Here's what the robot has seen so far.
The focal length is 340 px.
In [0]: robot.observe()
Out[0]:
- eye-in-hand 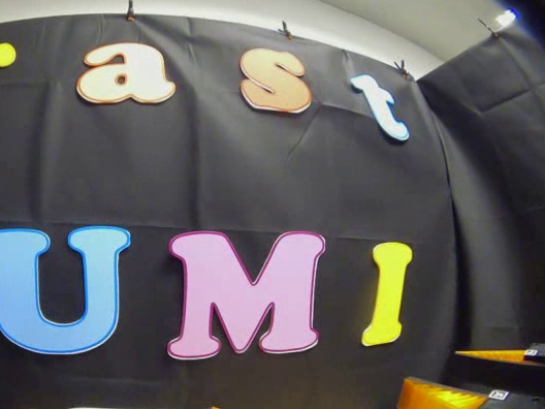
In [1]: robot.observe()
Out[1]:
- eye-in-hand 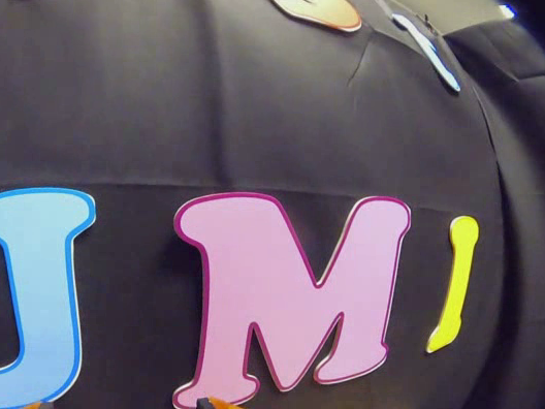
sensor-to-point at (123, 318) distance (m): 0.296
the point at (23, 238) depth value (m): 0.245
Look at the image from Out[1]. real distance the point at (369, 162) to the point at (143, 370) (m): 0.447
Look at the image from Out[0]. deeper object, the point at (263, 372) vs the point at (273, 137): point at (273, 137)
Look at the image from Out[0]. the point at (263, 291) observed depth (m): 0.715
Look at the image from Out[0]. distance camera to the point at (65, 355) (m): 0.516
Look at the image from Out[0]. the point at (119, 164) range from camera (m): 0.643
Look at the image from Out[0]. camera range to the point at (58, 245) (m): 0.547
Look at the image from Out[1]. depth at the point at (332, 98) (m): 0.478
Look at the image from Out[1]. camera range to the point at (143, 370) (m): 0.305
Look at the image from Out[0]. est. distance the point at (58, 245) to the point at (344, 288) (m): 0.685
